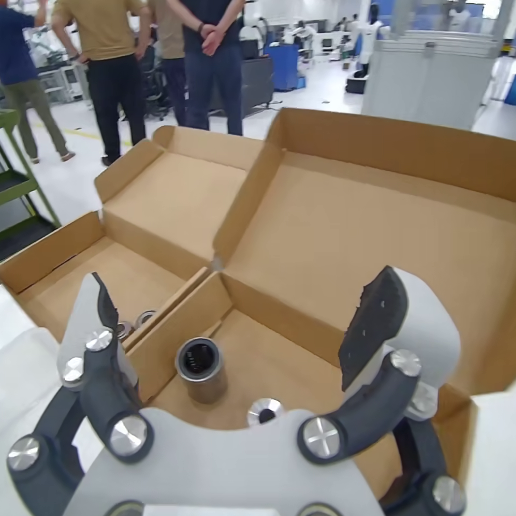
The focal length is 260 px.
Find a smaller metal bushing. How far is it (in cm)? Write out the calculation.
Pixel: (198, 358)
Endpoints: (184, 380), (222, 360)
Apparent size = sqrt((222 - 184)^2 + (380 - 360)^2) = 43 px
True size ≈ 4.4 cm
Depth = focal length * true size / apparent size = 260 * 4.4 / 43 = 26.6 cm
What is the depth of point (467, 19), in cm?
173.1
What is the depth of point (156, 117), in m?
3.306
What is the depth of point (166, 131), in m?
0.585
